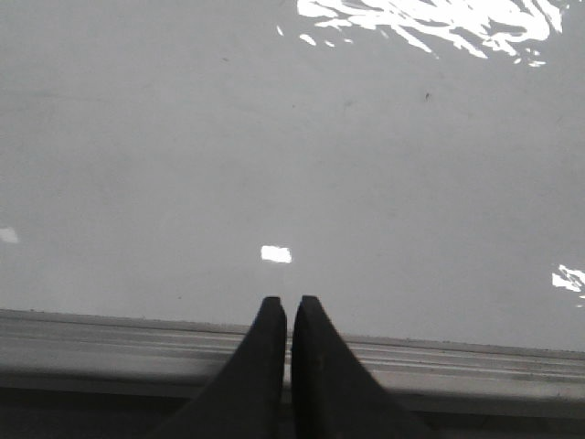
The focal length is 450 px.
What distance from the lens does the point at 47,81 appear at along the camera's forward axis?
0.524ft

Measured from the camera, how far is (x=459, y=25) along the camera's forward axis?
0.587ft

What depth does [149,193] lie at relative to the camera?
0.163m

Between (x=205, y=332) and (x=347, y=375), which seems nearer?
(x=347, y=375)

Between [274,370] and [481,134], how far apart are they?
0.137 metres

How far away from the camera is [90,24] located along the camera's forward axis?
0.162 meters

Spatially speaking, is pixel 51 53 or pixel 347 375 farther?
pixel 51 53

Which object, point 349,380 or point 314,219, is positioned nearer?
point 349,380

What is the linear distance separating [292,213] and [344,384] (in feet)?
0.318

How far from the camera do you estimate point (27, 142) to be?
15.8 cm

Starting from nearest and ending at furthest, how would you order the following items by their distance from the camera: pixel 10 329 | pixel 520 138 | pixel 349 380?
pixel 349 380, pixel 10 329, pixel 520 138

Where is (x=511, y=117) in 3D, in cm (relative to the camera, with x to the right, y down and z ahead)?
(8.6, -3.3, 18.0)

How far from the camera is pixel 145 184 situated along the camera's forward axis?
6.40 inches

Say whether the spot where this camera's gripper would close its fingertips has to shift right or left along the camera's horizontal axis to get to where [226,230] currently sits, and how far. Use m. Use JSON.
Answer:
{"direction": "left", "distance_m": 0.024}

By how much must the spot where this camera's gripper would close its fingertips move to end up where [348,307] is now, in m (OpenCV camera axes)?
(0.021, 0.007, 0.054)

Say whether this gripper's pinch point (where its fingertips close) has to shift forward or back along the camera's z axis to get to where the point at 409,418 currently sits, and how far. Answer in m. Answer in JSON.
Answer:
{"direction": "back", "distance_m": 0.050}

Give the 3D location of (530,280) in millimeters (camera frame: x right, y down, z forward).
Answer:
(93, 31, 179)

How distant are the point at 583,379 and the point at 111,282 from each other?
0.185m

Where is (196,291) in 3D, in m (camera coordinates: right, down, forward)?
(-0.035, 0.033, 0.164)

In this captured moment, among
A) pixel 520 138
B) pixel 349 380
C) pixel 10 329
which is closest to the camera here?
pixel 349 380

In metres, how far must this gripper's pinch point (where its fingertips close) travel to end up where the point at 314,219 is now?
0.060

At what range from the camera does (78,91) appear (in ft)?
0.528

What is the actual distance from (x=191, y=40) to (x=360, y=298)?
114mm

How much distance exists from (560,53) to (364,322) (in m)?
0.133

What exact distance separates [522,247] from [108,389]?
16.1 cm

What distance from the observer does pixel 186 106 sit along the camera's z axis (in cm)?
16.5

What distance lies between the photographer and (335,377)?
0.077m
